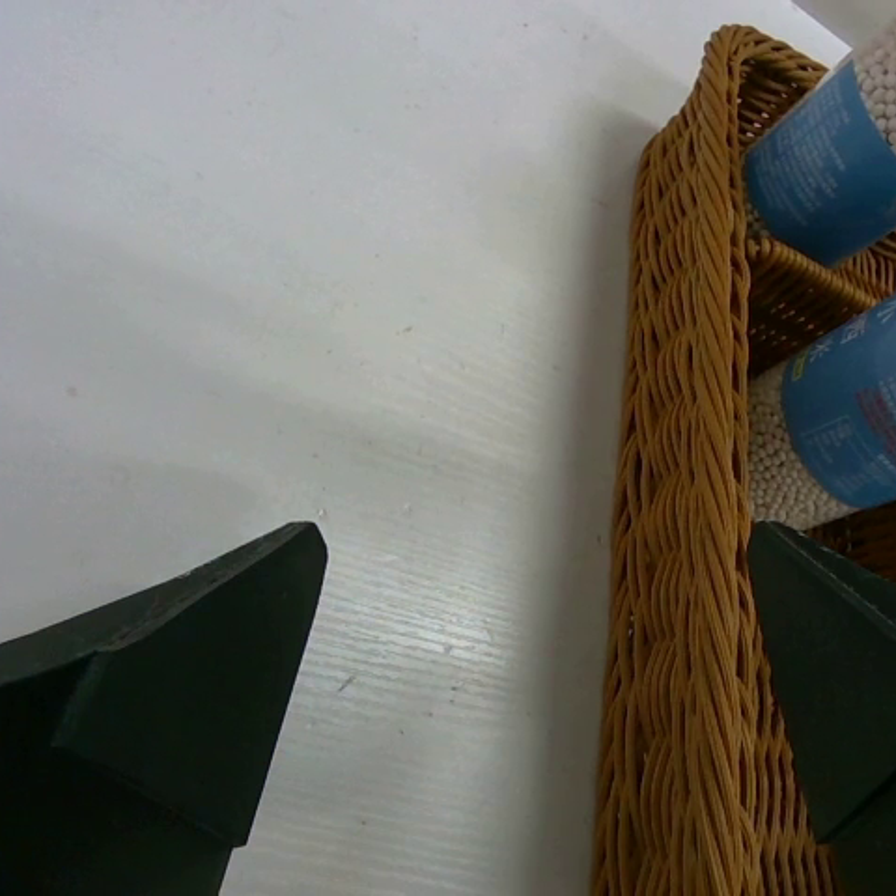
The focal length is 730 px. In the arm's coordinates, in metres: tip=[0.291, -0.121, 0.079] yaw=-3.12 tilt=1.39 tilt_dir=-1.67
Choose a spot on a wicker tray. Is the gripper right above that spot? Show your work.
Wicker tray: at (700, 801)
Where the gripper would land: (413, 614)
Gap right in the image ≈ 0.050 m
Gap up in the image ≈ -0.048 m
Image right, in the arm's axes = (cos(yaw), sin(yaw)) = (cos(-3.12), sin(-3.12)) = (-1.000, -0.022)
Image up, in the arm's axes = (-sin(yaw), cos(yaw)) = (0.022, -1.000)
Move = gap right * image right + gap up * image up = 0.050 * (-1.000, -0.022) + (-0.048) * (0.022, -1.000) = (-0.051, 0.047) m
New position = tip + move = (0.291, -0.121) + (-0.051, 0.047) = (0.240, -0.074) m
Length of the move = sqrt((-0.051)^2 + 0.047^2) = 0.069 m
Lined up (within 0.02 m)? 0.069 >= 0.02, so no
